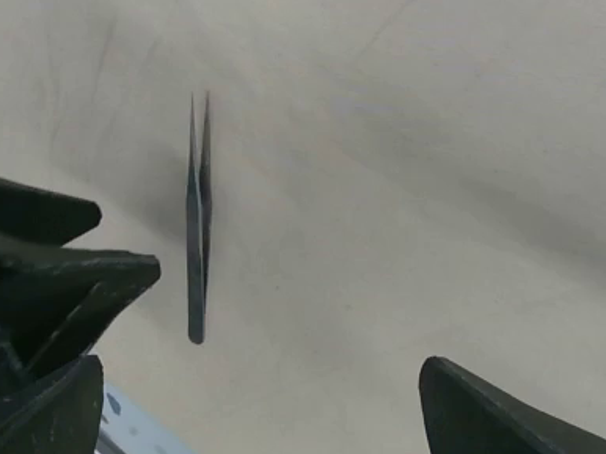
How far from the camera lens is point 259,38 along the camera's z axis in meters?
0.276

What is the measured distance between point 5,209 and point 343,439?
0.187 meters

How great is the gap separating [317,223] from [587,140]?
0.112 meters

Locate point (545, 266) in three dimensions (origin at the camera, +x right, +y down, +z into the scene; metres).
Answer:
(0.090, 0.015, 0.235)

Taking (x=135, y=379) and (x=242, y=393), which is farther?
(x=135, y=379)

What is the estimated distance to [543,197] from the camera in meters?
0.231

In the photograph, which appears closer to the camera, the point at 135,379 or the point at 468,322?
the point at 468,322

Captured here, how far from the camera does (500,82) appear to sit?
0.231 m

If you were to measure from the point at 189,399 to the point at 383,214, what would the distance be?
0.164m

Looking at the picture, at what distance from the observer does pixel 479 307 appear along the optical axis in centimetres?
25.0

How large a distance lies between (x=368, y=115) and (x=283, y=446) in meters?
0.175

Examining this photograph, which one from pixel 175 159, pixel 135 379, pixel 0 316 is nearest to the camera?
pixel 0 316

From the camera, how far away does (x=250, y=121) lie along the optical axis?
0.287 metres

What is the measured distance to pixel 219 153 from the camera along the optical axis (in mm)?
299

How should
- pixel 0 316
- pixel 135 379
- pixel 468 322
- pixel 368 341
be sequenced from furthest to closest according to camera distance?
pixel 135 379 → pixel 368 341 → pixel 468 322 → pixel 0 316

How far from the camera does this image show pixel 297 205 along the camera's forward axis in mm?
283

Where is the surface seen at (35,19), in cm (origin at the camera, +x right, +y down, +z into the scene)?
(-14.7, -11.4, 34.4)

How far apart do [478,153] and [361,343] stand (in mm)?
98

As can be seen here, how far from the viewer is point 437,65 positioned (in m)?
0.241

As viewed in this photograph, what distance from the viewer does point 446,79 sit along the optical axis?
0.241m

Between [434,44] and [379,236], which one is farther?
[379,236]

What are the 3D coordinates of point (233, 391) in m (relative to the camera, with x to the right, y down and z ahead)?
(-0.038, 0.089, 0.326)

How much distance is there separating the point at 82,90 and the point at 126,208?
6.7 centimetres
